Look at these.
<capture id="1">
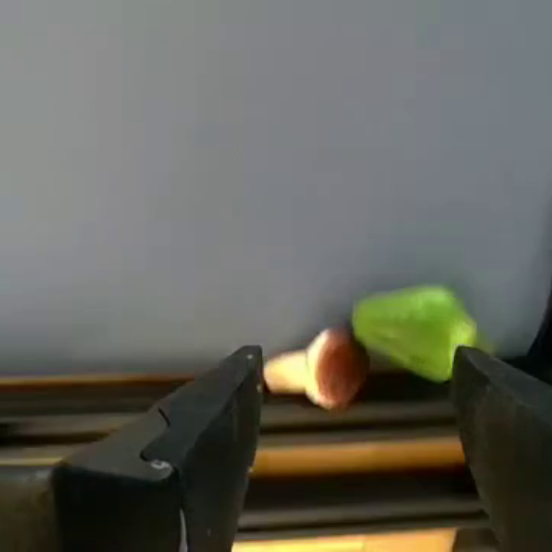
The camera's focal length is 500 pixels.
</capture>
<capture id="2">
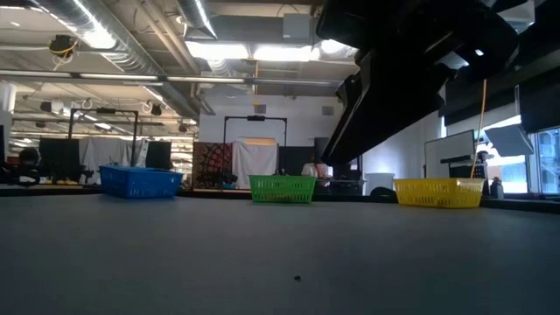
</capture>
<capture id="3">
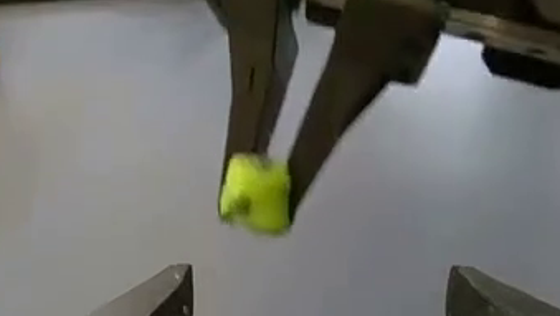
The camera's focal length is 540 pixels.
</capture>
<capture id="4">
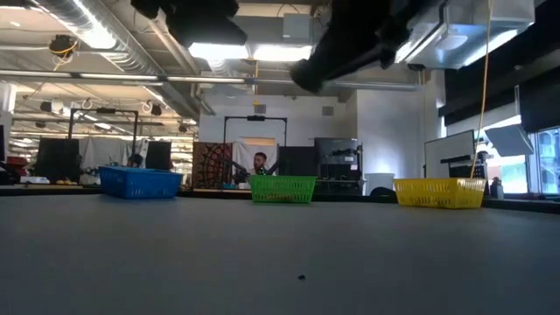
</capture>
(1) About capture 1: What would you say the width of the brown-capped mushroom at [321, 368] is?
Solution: About 0.9 inches
